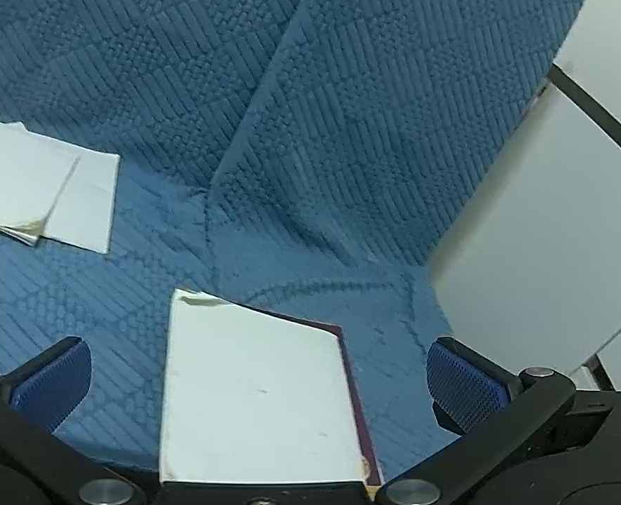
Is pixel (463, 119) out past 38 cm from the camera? Yep
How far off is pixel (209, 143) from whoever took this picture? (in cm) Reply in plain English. The distance between the lens and pixel (209, 143) is 64.1 cm.
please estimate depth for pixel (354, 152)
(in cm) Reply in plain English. Pixel (354, 152) lies at roughly 67.5 cm from the camera.
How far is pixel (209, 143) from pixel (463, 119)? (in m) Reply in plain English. The vector from pixel (209, 143) to pixel (463, 119) has a length of 0.342 m.
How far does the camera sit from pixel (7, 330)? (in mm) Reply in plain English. The depth of pixel (7, 330) is 391 mm.
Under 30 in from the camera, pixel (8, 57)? Yep
